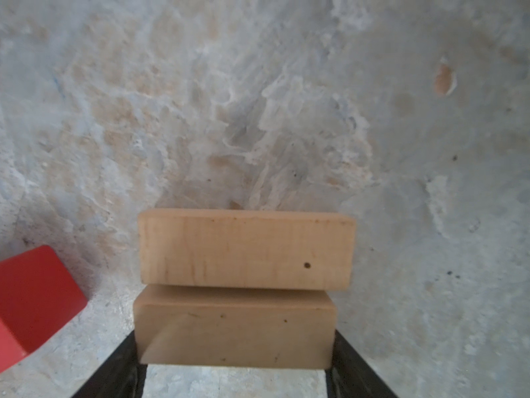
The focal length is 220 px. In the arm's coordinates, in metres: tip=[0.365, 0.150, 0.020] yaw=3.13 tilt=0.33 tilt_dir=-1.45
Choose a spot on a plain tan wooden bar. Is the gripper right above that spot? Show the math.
Plain tan wooden bar: at (200, 247)
Going straight down, the gripper lands at: (232, 342)
Gap right in the image ≈ -0.010 m
Gap up in the image ≈ 0.041 m
Image right, in the arm's axes = (cos(yaw), sin(yaw)) = (cos(3.13), sin(3.13)) = (-1.000, 0.012)
Image up, in the arm's axes = (-sin(yaw), cos(yaw)) = (-0.012, -1.000)
Move = gap right * image right + gap up * image up = -0.010 * (-1.000, 0.012) + 0.041 * (-0.012, -1.000) = (0.010, -0.041) m
Goal = tip + move = (0.365, 0.150) + (0.010, -0.041) = (0.375, 0.109) m
Distance to move = sqrt(0.010^2 + (-0.041)^2) = 0.042 m
Lined up (within 0.02 m)? 0.042 >= 0.02, so no
